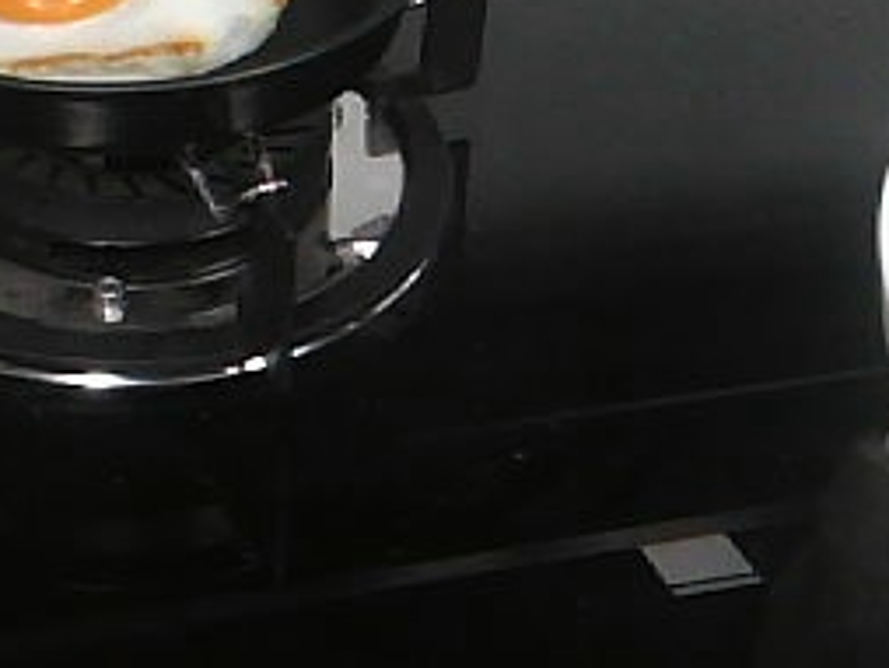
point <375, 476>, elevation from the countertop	0.0 centimetres.
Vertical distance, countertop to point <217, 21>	7.3 centimetres.
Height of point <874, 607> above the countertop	21.8 centimetres.
